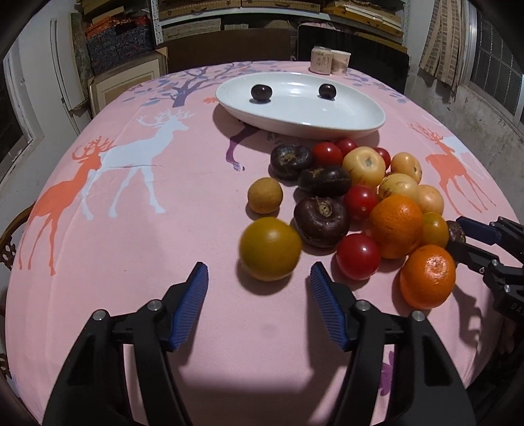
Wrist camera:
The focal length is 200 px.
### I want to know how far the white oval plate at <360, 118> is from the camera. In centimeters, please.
about 26.2 cm

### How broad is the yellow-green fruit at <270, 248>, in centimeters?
about 3.5 cm

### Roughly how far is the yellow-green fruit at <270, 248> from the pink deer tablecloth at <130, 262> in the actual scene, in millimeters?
about 106 mm

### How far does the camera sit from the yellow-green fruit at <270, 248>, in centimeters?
about 10.4 cm

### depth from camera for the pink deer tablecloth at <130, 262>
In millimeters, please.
about 127 mm

